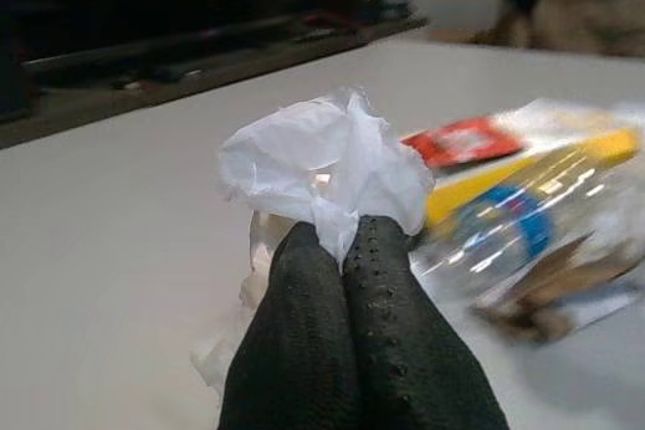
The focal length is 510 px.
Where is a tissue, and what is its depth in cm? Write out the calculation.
Pixel: (320, 164)
Endpoints: (288, 217), (388, 126)
Span in pixels = sqrt((388 - 288)^2 + (217 - 126)^2) = 135 px
Actual span: about 2.8 cm
Depth = focal length * actual span / span in pixels = 510 * 2.8 / 135 = 10.6 cm
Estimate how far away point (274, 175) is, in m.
0.098
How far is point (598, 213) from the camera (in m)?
0.250
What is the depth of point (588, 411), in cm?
21.8
